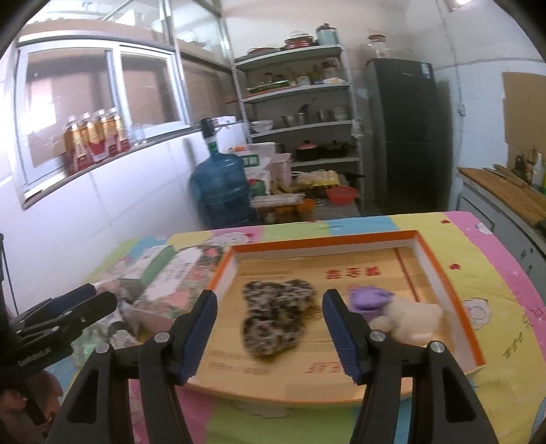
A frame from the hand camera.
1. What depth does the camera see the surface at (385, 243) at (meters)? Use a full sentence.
Along the camera's viewing axis, the surface at (385, 243) is 0.29 meters out.
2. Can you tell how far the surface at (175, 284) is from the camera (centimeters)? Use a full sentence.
In camera coordinates, the surface at (175, 284) has a depth of 24 centimeters.
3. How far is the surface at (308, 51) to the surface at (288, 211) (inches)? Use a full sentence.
The direct distance between the surface at (308, 51) and the surface at (288, 211) works out to 61 inches.
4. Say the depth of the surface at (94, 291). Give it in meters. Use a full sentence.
The surface at (94, 291) lies at roughly 0.17 meters from the camera.
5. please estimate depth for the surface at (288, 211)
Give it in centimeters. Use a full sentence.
Looking through the camera, the surface at (288, 211) is about 103 centimeters away.
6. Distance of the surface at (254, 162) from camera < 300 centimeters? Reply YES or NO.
YES
